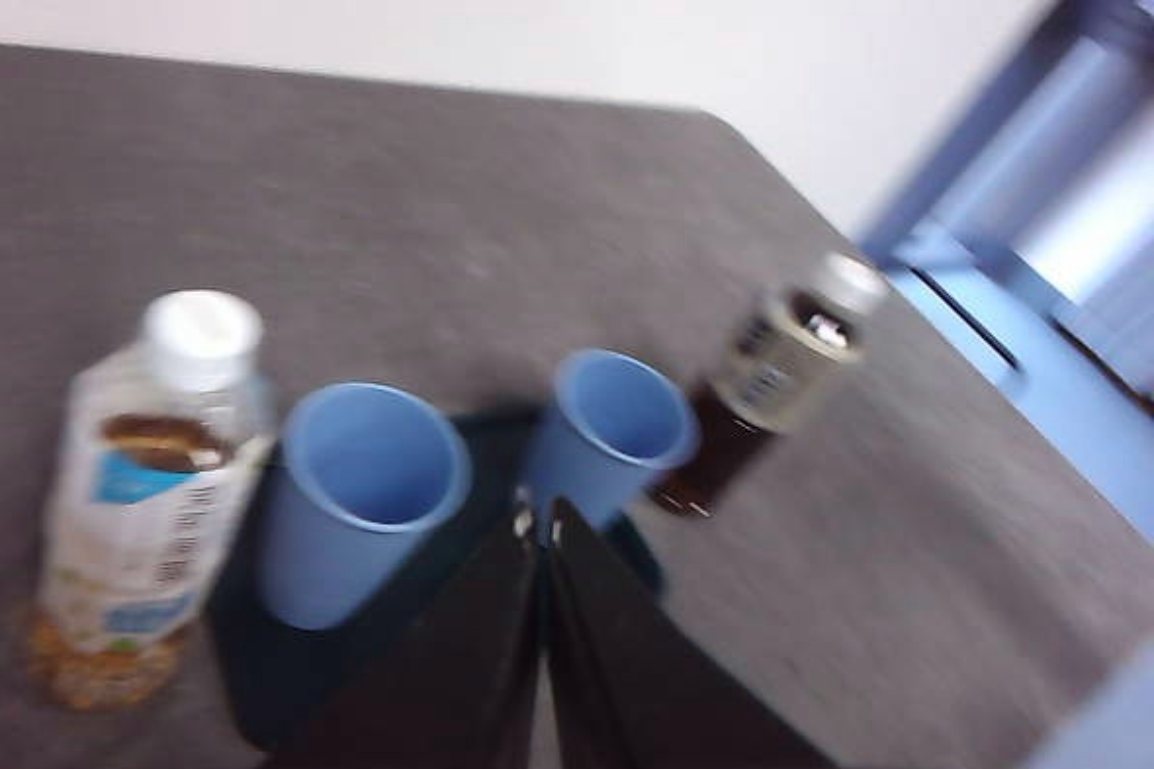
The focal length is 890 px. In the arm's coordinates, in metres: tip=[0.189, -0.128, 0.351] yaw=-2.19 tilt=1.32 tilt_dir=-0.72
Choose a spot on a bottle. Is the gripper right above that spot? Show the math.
Bottle: pixel (169, 419)
Where the gripper would land: below the image
Offset right in the image ~ -0.076 m
Offset up in the image ~ 0.131 m
Image right, in the arm's axes = (cos(yaw), sin(yaw)) = (cos(-2.19), sin(-2.19)) = (-0.580, -0.814)
Image up, in the arm's axes = (-sin(yaw), cos(yaw)) = (0.814, -0.580)
Move = offset right * image right + offset up * image up = -0.076 * (-0.580, -0.814) + 0.131 * (0.814, -0.580) = (0.151, -0.014) m
Goal = tip + move = (0.189, -0.128) + (0.151, -0.014) = (0.340, -0.142) m
Distance to move = sqrt(0.151**2 + (-0.014)**2) = 0.152 m
Lined up (within 0.02 m)? 0.152 >= 0.02, so no
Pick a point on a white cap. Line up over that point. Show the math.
White cap: pixel (200, 333)
Where the gripper would land: below the image
Offset right in the image ~ -0.075 m
Offset up in the image ~ 0.144 m
Image right, in the arm's axes = (cos(yaw), sin(yaw)) = (cos(-2.19), sin(-2.19)) = (-0.580, -0.814)
Image up, in the arm's axes = (-sin(yaw), cos(yaw)) = (0.814, -0.580)
Move = offset right * image right + offset up * image up = -0.075 * (-0.580, -0.814) + 0.144 * (0.814, -0.580) = (0.161, -0.022) m
Goal = tip + move = (0.189, -0.128) + (0.161, -0.022) = (0.350, -0.150) m
Distance to move = sqrt(0.161**2 + (-0.022)**2) = 0.162 m
Lined up to begin with (within 0.02 m)? 0.162 >= 0.02, so no
